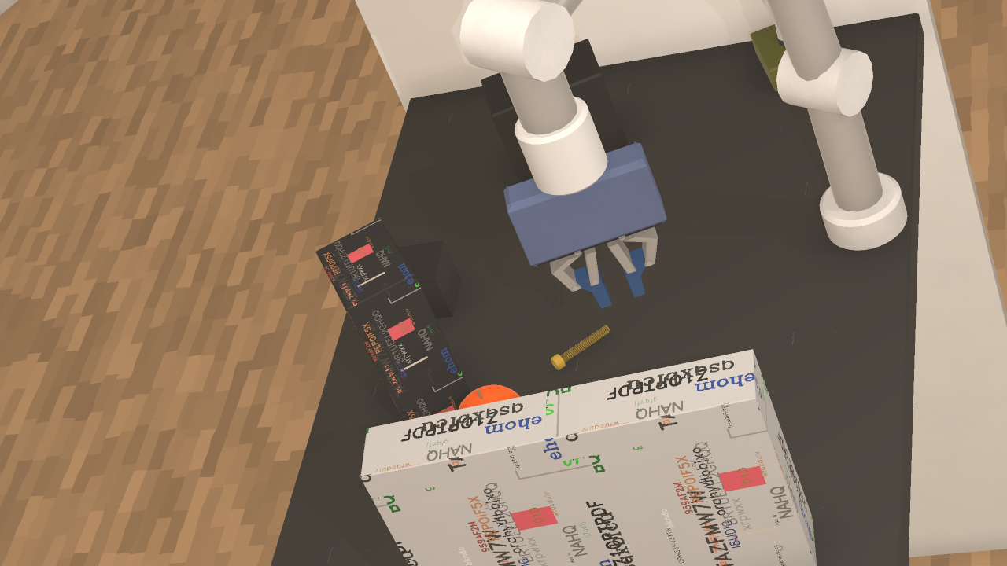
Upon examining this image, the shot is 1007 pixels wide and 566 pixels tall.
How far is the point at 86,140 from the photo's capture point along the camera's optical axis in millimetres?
3905

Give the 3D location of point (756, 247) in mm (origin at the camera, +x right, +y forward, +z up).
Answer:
(220, 1871, 31)

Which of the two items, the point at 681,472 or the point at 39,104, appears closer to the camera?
the point at 681,472

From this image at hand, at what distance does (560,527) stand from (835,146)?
1.376 ft

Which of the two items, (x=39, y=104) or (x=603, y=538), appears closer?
(x=603, y=538)

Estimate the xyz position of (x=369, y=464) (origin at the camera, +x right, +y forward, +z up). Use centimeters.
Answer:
(-9.7, 155.0, -13.1)

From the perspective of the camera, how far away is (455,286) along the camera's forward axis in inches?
76.84

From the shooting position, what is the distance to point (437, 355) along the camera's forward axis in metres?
1.785

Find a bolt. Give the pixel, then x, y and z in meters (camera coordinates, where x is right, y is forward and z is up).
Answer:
[578,347], at (0.064, 1.837, -0.056)

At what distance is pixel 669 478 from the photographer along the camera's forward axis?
152.9 centimetres

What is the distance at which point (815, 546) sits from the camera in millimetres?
1603

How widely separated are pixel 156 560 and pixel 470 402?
137.4 centimetres

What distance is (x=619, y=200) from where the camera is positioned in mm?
1534

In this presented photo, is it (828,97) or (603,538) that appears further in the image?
(828,97)

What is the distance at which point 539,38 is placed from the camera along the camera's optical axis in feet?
4.706

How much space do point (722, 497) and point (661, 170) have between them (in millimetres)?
522

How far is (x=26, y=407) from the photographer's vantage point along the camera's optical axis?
11.088ft

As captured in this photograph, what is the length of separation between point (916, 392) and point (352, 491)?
83.1 centimetres
